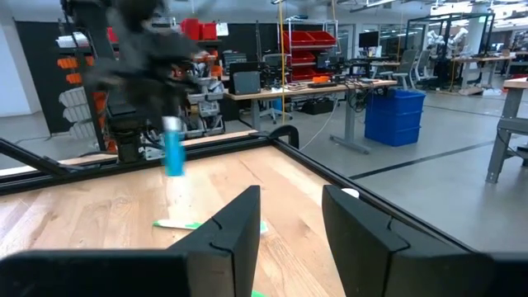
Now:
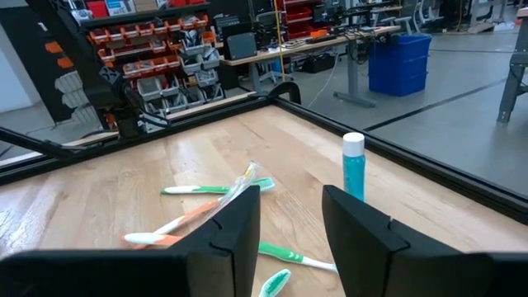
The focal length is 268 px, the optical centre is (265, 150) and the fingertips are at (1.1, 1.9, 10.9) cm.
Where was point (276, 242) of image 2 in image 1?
[264, 291]
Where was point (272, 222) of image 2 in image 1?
[262, 267]
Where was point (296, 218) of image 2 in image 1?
[286, 266]
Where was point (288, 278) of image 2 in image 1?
out of view
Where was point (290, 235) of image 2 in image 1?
[279, 284]
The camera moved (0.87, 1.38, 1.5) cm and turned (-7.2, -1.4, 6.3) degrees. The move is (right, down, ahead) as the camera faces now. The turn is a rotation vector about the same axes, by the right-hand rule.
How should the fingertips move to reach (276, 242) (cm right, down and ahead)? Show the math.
Same point in image 1: (264, 291)
Lens distortion: small
Corrected for the turn = (264, 291) rotated by (7.2, 1.4, -6.3) degrees = (283, 250)
Parallax in y = 250 − 242 = 8 px, too small to triangulate
Depth ≈ 29.4 cm
Right of the camera = (x − centre x) × depth ÷ focal length = (276 − 265) × 29.4 ÷ 268 = 1.2 cm
Down from the camera = (y − centre y) × depth ÷ focal length = (242 − 150) × 29.4 ÷ 268 = 10.1 cm
From the fingertips = (right, down, depth) − fingertips = (1.2, 10.1, 29.4) − (1.1, 1.9, 10.9) = (0.1, 8.2, 18.5) cm
Would the fingertips close on that exact spot? no
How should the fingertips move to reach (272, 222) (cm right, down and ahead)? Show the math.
Same point in image 1: (262, 267)
Lens distortion: small
Corrected for the turn = (262, 267) rotated by (7.2, 1.4, -6.3) degrees = (279, 228)
Parallax in x = 279 − 272 = 7 px, too small to triangulate
Depth ≈ 32.5 cm
Right of the camera = (x − centre x) × depth ÷ focal length = (272 − 265) × 32.5 ÷ 268 = 0.8 cm
Down from the camera = (y − centre y) × depth ÷ focal length = (222 − 150) × 32.5 ÷ 268 = 8.7 cm
From the fingertips = (right, down, depth) − fingertips = (0.8, 8.7, 32.5) − (1.1, 1.9, 10.9) = (-0.3, 6.8, 21.6) cm
Would the fingertips close on that exact spot? no
